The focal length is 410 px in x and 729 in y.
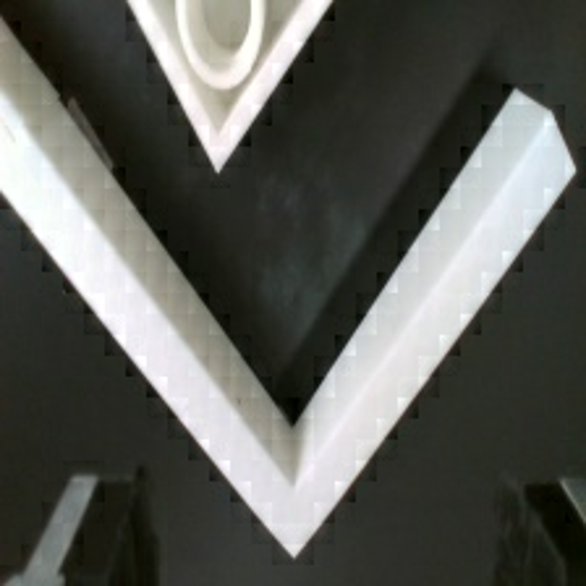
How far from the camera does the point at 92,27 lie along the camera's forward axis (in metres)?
0.181

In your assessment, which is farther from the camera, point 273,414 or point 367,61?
point 273,414

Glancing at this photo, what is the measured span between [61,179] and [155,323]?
0.164 ft

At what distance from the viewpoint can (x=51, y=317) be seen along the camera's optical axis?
21.3 centimetres

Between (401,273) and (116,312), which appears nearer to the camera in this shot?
(116,312)

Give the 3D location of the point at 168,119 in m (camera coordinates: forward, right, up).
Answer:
(0.192, -0.059, 0.044)

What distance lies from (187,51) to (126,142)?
0.055 m

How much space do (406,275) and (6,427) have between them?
220mm

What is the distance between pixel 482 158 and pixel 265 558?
0.179 meters

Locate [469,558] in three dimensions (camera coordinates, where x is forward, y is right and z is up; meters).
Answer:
(0.265, 0.110, -0.097)

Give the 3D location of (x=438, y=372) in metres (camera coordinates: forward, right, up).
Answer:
(0.231, 0.079, -0.026)

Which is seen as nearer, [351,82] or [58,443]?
[351,82]

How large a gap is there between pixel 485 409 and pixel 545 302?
0.150ft

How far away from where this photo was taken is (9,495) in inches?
9.38

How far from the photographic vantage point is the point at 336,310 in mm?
218

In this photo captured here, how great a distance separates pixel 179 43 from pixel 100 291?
70 mm

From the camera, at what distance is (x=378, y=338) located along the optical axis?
20.3 centimetres

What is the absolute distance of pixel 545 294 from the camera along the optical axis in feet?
0.729

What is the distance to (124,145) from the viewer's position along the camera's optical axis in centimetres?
19.3

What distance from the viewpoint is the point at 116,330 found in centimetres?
18.5

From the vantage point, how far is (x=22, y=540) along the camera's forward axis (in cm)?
24.6
